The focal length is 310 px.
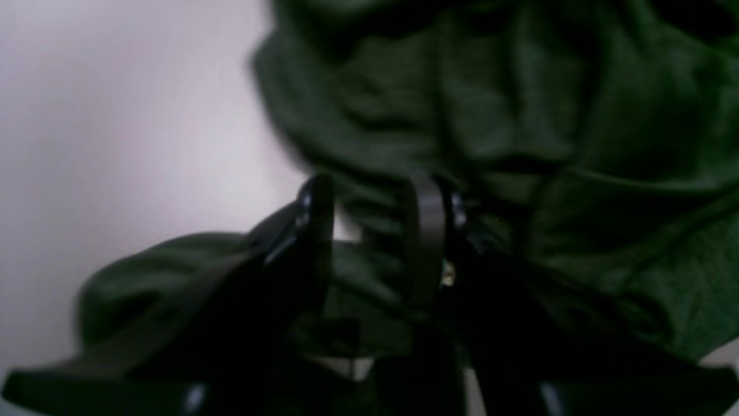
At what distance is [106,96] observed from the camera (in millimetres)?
153

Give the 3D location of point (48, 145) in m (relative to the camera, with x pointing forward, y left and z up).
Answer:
(0.150, 0.160, 0.032)

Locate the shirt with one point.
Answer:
(548, 144)

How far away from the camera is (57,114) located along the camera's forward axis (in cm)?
15.2

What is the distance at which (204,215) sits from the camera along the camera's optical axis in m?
0.143

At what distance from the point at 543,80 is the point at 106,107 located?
20.5cm

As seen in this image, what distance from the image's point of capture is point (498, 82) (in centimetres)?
13.9

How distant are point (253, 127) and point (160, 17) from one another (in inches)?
3.09

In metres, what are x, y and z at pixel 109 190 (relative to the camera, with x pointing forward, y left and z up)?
(0.145, 0.124, 0.010)

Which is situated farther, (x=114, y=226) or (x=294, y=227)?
(x=114, y=226)

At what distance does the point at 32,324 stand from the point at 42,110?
0.103 metres

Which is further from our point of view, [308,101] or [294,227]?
[308,101]

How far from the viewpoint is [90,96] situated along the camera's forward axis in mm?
153

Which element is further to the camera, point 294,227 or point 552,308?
point 294,227

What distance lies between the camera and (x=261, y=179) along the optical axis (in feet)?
0.476

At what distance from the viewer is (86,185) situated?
146 millimetres

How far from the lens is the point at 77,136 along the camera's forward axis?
0.150 m
